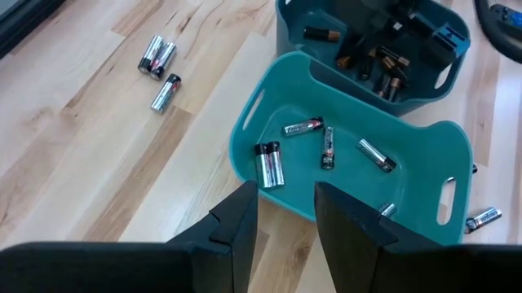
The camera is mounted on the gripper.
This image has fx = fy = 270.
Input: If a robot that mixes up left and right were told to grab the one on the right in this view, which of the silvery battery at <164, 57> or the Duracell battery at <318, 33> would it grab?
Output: The silvery battery.
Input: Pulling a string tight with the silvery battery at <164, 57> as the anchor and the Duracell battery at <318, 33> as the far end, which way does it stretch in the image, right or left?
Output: Right.
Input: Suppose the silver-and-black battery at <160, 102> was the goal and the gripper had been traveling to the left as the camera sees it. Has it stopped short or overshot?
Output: Stopped short.
